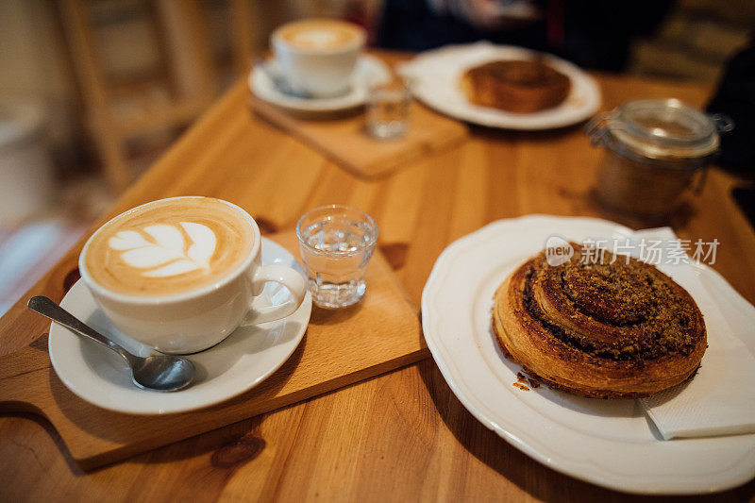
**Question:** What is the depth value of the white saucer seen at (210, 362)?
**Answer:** 35.7 cm

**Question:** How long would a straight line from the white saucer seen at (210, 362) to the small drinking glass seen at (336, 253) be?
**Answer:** 10.1 cm

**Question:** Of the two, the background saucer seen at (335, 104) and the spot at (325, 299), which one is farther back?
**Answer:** the background saucer seen at (335, 104)

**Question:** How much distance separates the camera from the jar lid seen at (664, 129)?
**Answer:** 51.3 cm

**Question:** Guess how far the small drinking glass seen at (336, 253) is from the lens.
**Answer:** 39.9 cm

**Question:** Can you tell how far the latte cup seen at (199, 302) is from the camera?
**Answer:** 32.7 cm

